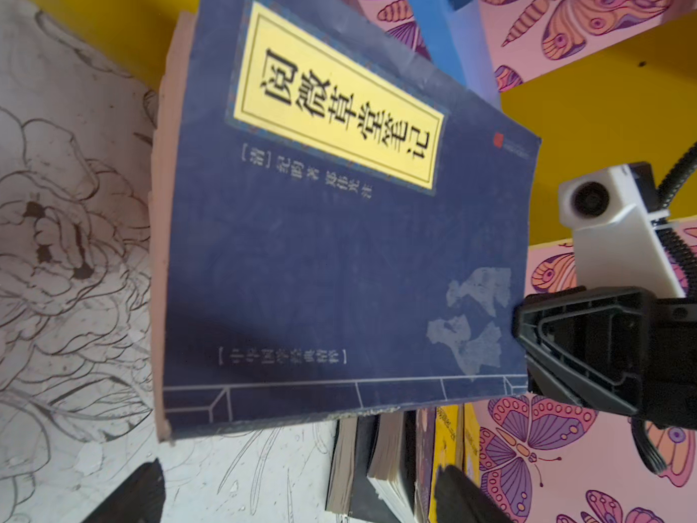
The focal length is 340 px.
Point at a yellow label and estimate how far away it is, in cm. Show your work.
Position in the image: (308, 95)
Edges: (322, 150), (355, 62)
Size in the image = sqrt((355 - 322)**2 + (150 - 62)**2) = 94 px
Real size ~ 3.2 cm
Distance = focal length * real size / size in the image = 340 * 3.2 / 94 = 11.6 cm
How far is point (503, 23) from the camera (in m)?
0.551
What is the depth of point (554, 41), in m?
0.570
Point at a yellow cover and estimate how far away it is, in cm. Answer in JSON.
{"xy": [449, 422], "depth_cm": 50.9}
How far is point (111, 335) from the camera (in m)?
0.158
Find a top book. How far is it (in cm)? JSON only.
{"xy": [341, 177], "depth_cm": 11.7}
